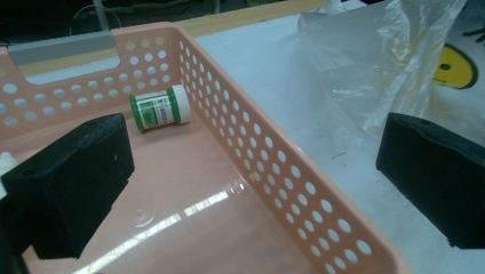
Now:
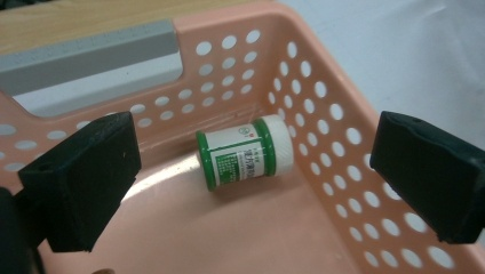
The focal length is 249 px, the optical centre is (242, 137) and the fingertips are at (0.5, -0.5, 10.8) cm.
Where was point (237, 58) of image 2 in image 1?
[153, 54]
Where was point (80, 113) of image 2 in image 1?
[55, 84]
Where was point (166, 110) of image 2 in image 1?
[112, 88]
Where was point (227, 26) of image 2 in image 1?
[142, 33]
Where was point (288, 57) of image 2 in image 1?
[186, 56]
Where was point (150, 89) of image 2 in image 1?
[99, 72]
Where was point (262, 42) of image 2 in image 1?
[167, 45]
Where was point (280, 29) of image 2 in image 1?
[175, 37]
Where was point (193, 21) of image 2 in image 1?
[122, 30]
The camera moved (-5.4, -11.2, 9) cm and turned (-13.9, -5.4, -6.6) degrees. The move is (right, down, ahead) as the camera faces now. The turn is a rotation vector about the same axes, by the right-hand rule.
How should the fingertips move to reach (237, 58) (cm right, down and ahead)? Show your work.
Same point in image 1: (153, 54)
Lens distortion: small
Corrected for the turn = (153, 54) rotated by (13.9, 5.4, 6.6) degrees = (184, -27)
Parallax in y = -27 - 58 = -85 px
Pixels from centre = -27 - 137 = -164 px
Depth = (focal length * move down - pixels from centre * move ahead) / parallax = (249 * (-11.2) - (-164) * 9) / (-85) = (-2788.8 - (-1476)) / (-85) = -1312.8 / (-85) = 15.4 cm
Right of the camera = (x - centre x) * depth / focal length = (237 - 242) * 15.4 / 249 = -0.3 cm
Down from the camera = (y - centre y) * depth / focal length = (58 - 137) * 15.4 / 249 = -4.9 cm
Offset = (right, down, depth) - fingertips = (-0.3, -4.9, 15.4) - (0.5, -0.5, 10.8) = (-0.8, -4.4, 4.6) cm
Between the fingers? no
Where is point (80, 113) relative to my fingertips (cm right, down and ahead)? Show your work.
Same point in image 1: (55, 84)
Lens distortion: small
Corrected for the turn = (55, 84) rotated by (13.9, 5.4, 6.6) degrees = (85, 1)
Parallax in y = 1 - 113 = -112 px
Pixels from centre = 1 - 137 = -136 px
Depth = (focal length * move down - pixels from centre * move ahead) / parallax = (249 * (-11.2) - (-136) * 9) / (-112) = (-2788.8 - (-1224)) / (-112) = -1564.8 / (-112) = 14.0 cm
Right of the camera = (x - centre x) * depth / focal length = (80 - 242) * 14.0 / 249 = -9.1 cm
Down from the camera = (y - centre y) * depth / focal length = (113 - 137) * 14.0 / 249 = -1.3 cm
Offset = (right, down, depth) - fingertips = (-9.1, -1.3, 14.0) - (0.5, -0.5, 10.8) = (-9.6, -0.8, 3.2) cm
Between the fingers? no
